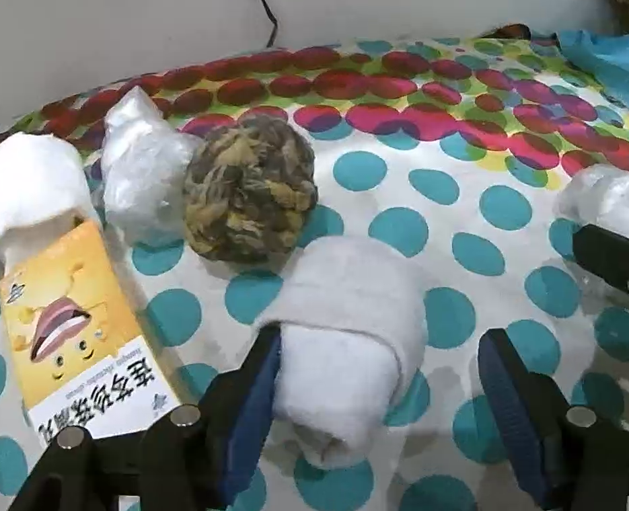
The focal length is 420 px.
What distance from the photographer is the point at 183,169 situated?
0.15m

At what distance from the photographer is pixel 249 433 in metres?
0.09

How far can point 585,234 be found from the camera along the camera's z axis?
0.438 feet

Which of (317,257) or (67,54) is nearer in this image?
(317,257)

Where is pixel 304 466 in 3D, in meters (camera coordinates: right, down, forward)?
(-0.005, 0.067, 0.119)

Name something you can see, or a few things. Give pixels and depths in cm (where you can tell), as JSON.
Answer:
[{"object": "folded white cloth", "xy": [29, 189], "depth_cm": 13.4}, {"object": "rope ball", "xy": [249, 189]}, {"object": "yellow box", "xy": [76, 325], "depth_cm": 11.8}, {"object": "rolled white cloth", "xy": [345, 353], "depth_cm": 10.8}]

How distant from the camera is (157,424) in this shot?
0.255ft

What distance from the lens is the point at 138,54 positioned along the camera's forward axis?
0.25 metres

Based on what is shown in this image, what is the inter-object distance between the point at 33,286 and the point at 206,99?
0.15 m

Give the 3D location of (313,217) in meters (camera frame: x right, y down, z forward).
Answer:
(0.000, -0.016, 0.177)

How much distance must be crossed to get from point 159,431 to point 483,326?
11.6 cm

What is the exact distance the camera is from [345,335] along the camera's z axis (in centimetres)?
11.1

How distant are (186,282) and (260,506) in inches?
3.50

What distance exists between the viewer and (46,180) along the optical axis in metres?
0.14

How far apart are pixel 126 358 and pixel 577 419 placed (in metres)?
0.12

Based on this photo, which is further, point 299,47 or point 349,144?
point 299,47

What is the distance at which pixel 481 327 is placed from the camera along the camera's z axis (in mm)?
142
